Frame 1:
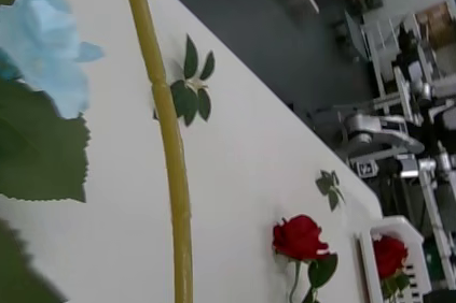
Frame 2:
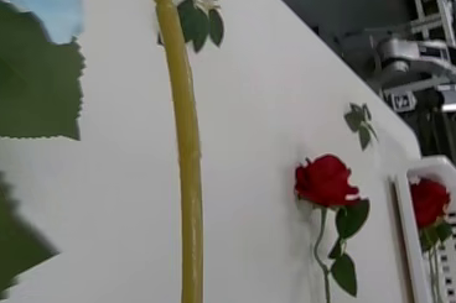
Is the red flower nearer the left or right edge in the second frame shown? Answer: Right
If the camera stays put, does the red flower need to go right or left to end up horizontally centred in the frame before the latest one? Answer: Left
